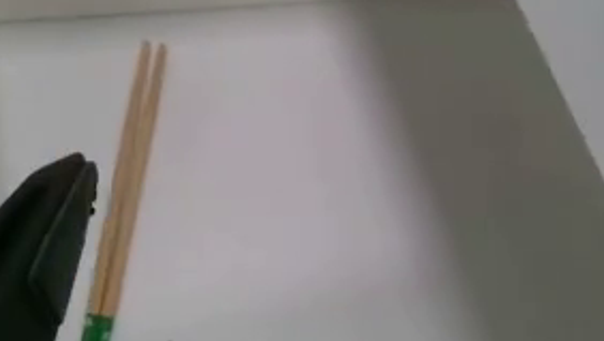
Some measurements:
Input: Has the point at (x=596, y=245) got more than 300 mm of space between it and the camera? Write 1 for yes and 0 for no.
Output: 1
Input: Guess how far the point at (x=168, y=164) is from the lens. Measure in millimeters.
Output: The point at (x=168, y=164) sits about 393 mm away.
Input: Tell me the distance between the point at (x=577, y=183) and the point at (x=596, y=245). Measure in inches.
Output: Best guess: 1.7 in.
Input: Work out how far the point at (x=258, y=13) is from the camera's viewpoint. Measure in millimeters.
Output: The point at (x=258, y=13) sits about 451 mm away.
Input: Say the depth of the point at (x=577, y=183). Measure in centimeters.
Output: The point at (x=577, y=183) sits about 44.6 cm away.
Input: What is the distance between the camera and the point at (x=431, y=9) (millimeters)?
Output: Estimated at 483 mm.
